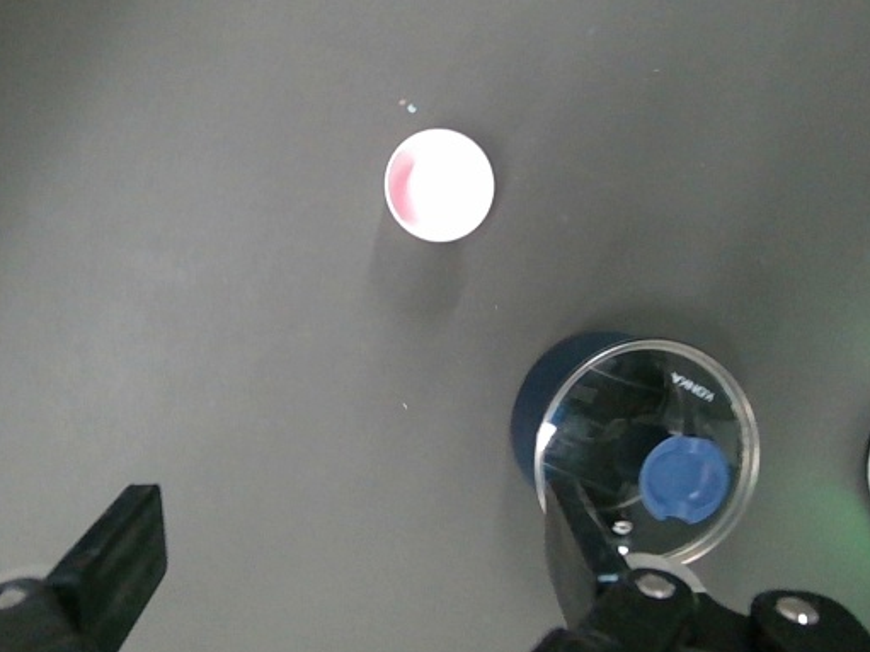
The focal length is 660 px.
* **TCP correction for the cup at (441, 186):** 3.9 cm to the right, 9.8 cm up
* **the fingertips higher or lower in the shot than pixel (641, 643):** higher
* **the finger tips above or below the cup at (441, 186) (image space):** below
